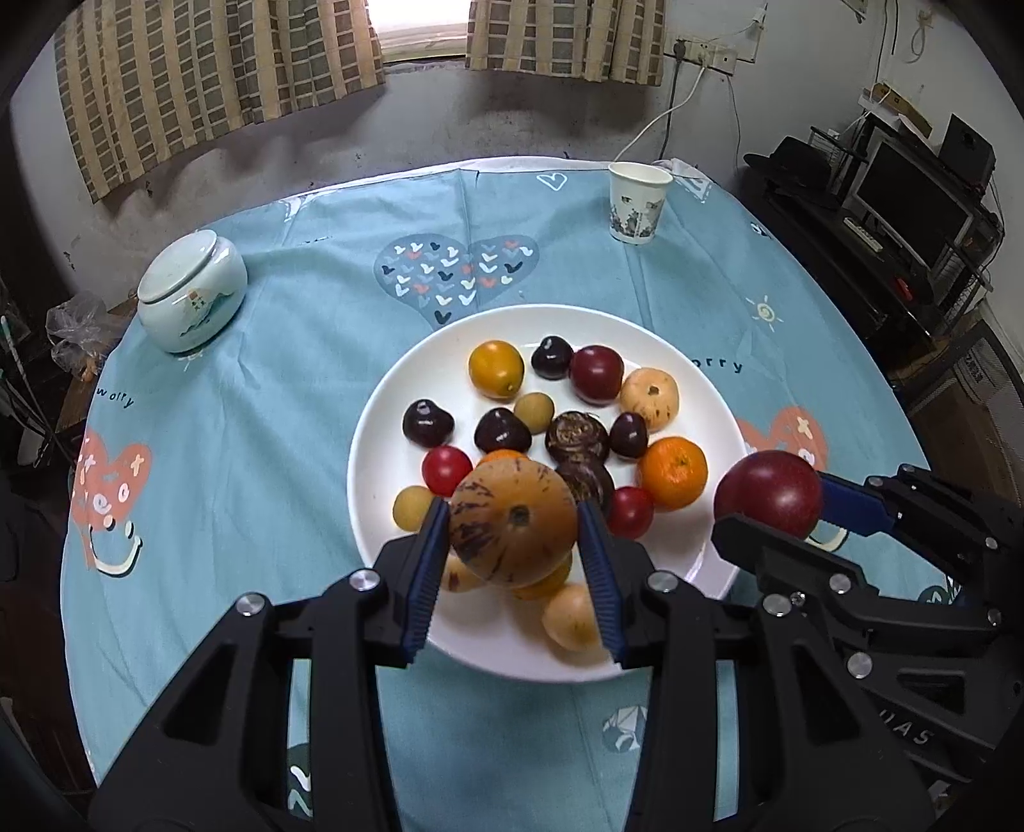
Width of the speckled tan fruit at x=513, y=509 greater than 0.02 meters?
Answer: yep
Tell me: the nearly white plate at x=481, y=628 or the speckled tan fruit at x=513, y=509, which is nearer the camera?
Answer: speckled tan fruit
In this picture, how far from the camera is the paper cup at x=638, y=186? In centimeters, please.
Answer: 34.5
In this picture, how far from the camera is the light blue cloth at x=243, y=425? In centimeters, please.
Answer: 26.2
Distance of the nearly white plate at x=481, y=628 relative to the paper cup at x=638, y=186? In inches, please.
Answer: 16.0
